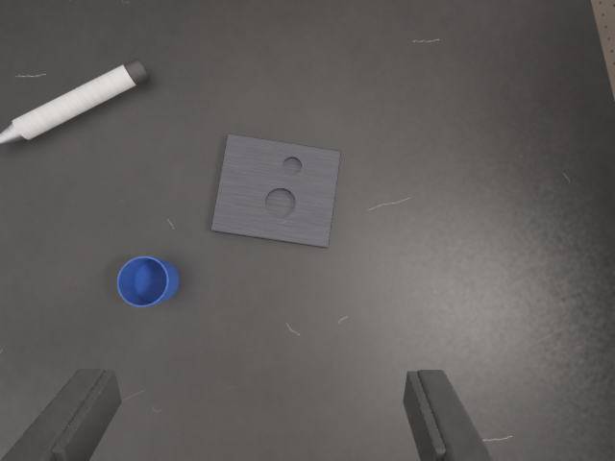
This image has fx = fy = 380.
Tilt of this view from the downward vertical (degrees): 8 deg
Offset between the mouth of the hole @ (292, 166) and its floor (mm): 4 mm
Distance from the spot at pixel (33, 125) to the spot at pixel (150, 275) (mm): 138 mm
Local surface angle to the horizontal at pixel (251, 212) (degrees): 0 deg
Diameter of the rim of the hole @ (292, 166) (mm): 15 mm
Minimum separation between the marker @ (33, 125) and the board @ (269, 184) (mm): 75 mm
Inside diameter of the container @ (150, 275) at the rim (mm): 31 mm
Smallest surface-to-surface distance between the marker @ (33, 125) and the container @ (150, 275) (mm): 123 mm
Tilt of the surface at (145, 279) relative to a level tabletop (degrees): 0 deg
